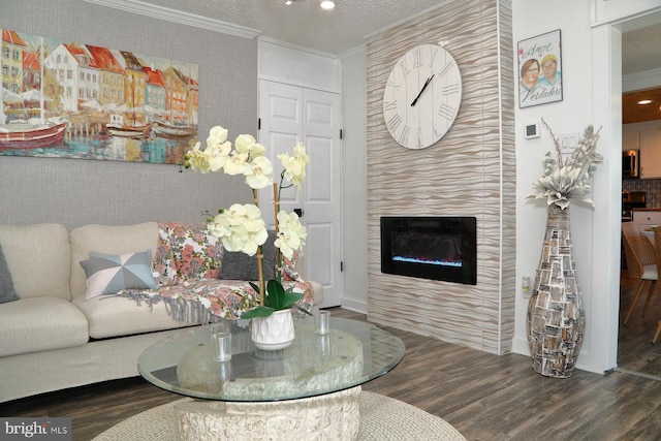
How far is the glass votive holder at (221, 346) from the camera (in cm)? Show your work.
Endpoints: (221, 331), (224, 362)
Physical size ≈ 11.3 cm
Size in the image = √((224 - 221)² + (362 - 331)²) = 31 px
Focal length ≈ 460 px
Distance = focal length · physical size / size in the image = 460 · 11.3 / 31 = 167.7 cm
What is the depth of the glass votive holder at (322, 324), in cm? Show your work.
Endpoints: (322, 310), (321, 335)
Physical size ≈ 11.3 cm
Size in the image = √((322 - 321)² + (335 - 310)²) = 25 px
Distance = focal length · physical size / size in the image = 460 · 11.3 / 25 = 207.9 cm
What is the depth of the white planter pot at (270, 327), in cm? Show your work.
Endpoints: (250, 330), (295, 330)
Physical size ≈ 17.0 cm
Size in the image = 295 - 250 = 45 px
Distance = focal length · physical size / size in the image = 460 · 17.0 / 45 = 173.8 cm
